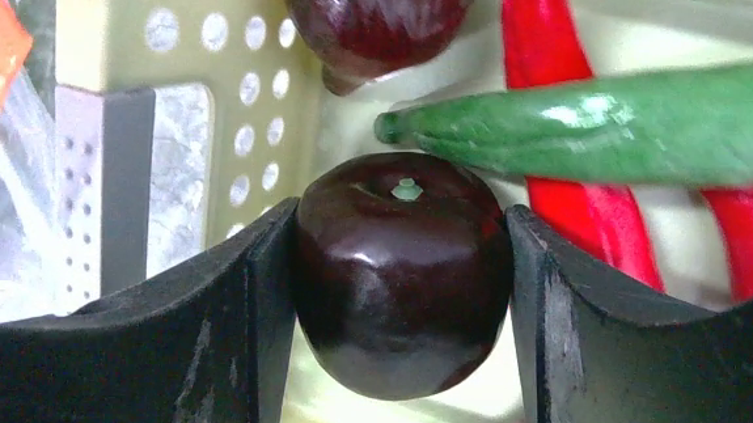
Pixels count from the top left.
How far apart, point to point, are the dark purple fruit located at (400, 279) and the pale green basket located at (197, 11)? 7 cm.
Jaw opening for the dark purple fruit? 5 cm.
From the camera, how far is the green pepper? 11 cm.
